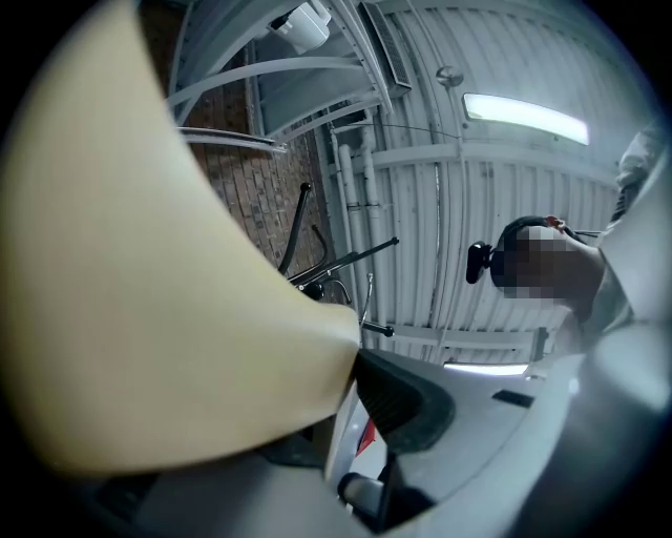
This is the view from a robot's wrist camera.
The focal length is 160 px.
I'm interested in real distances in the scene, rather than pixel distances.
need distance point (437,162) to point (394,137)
~455 mm.
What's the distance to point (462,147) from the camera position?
~818 mm.
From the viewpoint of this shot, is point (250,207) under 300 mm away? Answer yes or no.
No.
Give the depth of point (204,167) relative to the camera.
~466 mm.
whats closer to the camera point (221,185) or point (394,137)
Point (221,185).
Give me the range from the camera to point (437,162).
~1113 mm.
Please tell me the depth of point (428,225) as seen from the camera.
~1377 mm.
